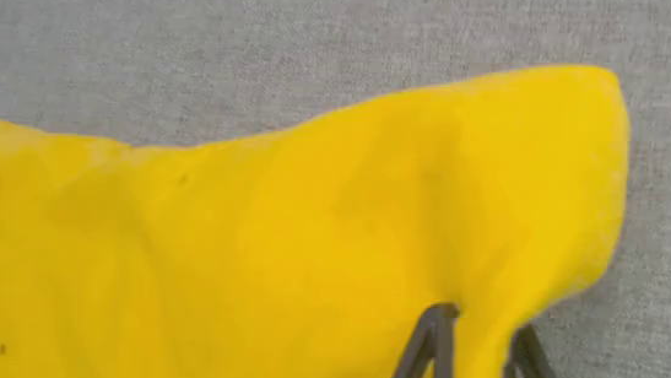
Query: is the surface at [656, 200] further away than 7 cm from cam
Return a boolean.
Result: True
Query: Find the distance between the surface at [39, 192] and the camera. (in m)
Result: 0.187
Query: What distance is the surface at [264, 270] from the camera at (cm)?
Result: 13.2
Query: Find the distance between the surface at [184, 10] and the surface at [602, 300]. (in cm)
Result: 17.7
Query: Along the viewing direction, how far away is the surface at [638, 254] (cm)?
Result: 12.5
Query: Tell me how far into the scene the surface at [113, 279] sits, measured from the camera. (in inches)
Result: 6.3
